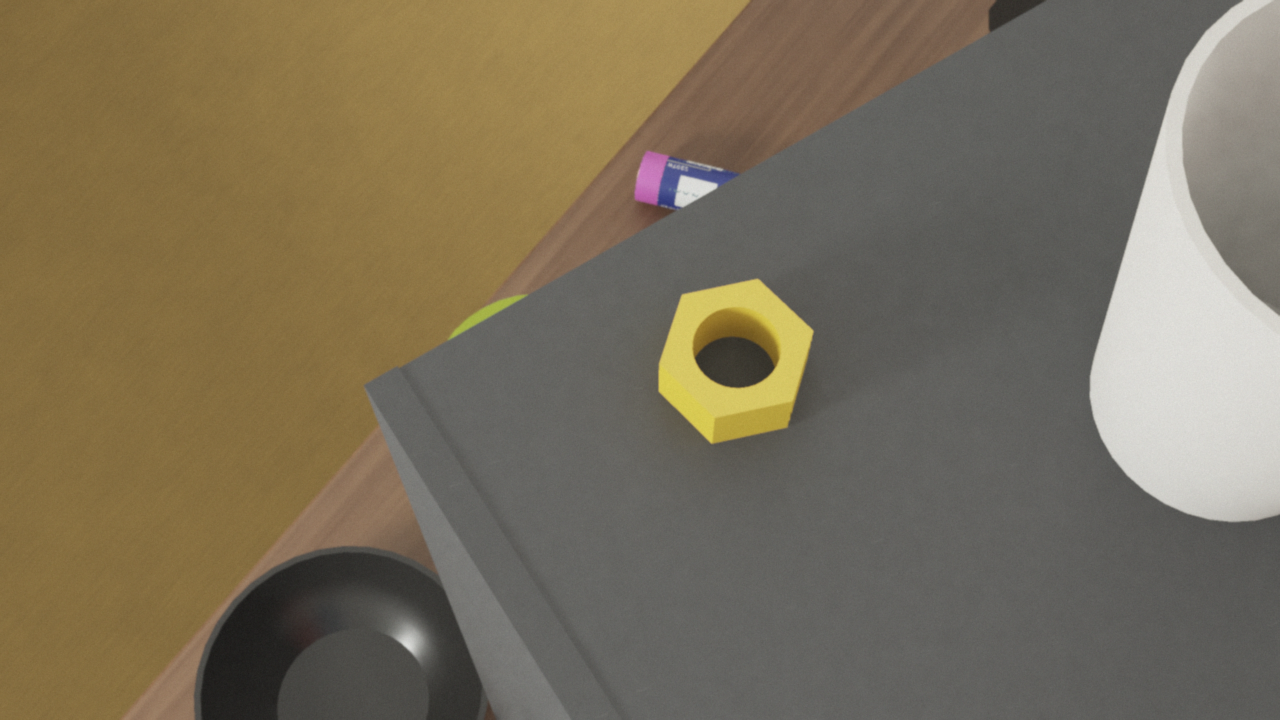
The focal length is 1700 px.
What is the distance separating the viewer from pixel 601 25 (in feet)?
6.231

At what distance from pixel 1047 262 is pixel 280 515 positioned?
4.399ft

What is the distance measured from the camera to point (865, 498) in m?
0.399

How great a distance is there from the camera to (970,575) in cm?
39.1

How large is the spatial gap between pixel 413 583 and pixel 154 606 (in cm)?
93.9

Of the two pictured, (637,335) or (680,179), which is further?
(680,179)

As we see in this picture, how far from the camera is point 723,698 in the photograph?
0.380 m

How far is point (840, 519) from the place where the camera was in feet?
1.302

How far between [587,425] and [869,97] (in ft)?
1.803

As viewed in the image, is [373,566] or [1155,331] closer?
[1155,331]

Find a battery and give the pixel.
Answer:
(676, 180)

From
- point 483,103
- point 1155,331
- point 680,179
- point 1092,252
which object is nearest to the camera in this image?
point 1155,331

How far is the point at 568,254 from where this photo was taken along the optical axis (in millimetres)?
878

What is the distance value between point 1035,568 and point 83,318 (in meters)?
1.522

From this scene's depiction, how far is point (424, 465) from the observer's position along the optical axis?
40.2cm

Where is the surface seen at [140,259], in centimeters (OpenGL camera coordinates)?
(-52.5, 10.6, -178.5)

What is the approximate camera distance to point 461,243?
1.791 metres

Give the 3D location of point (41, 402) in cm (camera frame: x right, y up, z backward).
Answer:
(-60.6, -4.3, -172.0)
